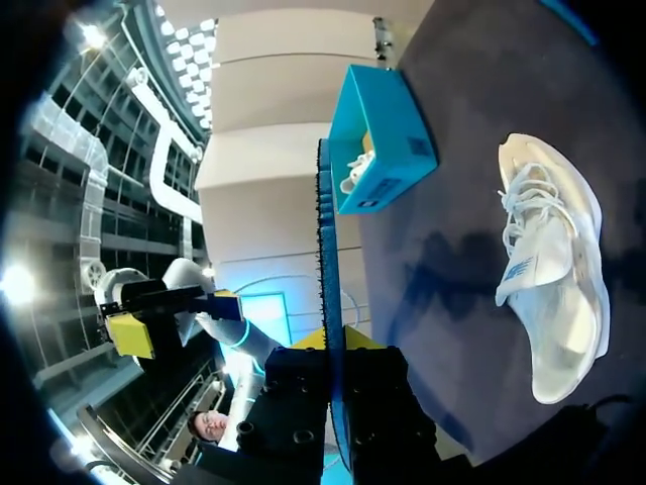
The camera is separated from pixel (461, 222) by 13 inches.
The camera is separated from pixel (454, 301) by 15 inches.
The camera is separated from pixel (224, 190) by 60 inches.
